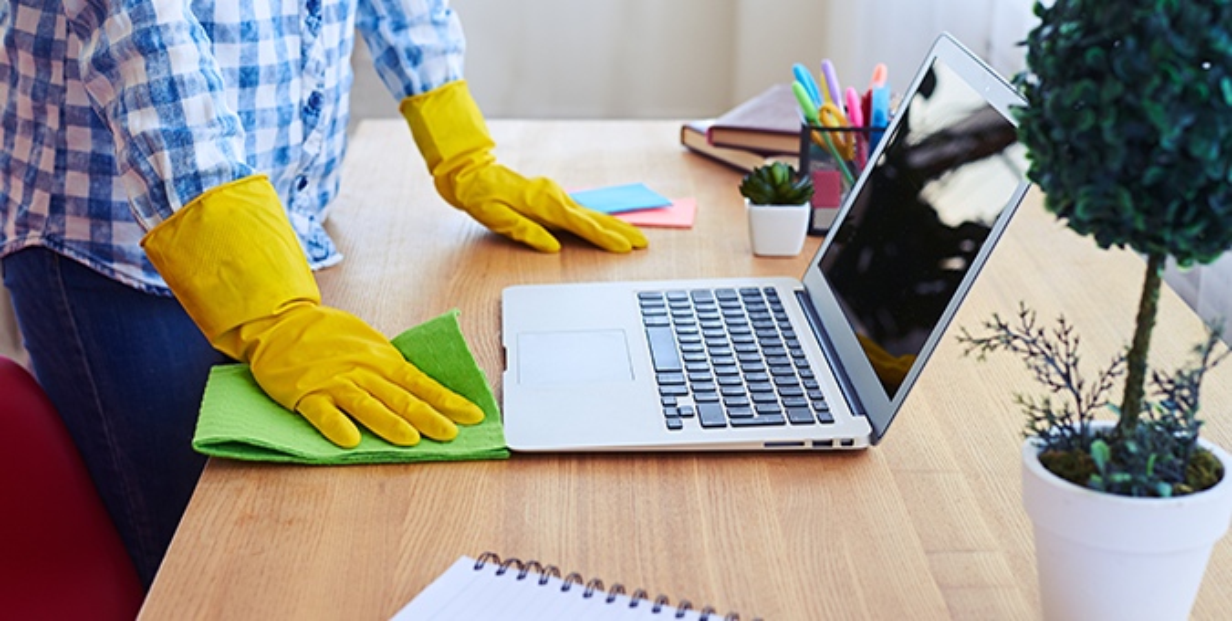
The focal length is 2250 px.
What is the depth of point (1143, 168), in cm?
110.2
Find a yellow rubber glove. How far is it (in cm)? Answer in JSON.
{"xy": [292, 322], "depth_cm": 152.7}
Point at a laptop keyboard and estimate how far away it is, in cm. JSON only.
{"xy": [729, 360], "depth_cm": 153.5}
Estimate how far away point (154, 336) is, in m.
1.73
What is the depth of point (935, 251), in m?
1.47
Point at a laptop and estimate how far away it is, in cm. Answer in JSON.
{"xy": [783, 324], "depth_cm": 160.6}
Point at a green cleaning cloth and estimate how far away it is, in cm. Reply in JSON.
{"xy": [302, 442], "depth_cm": 142.8}
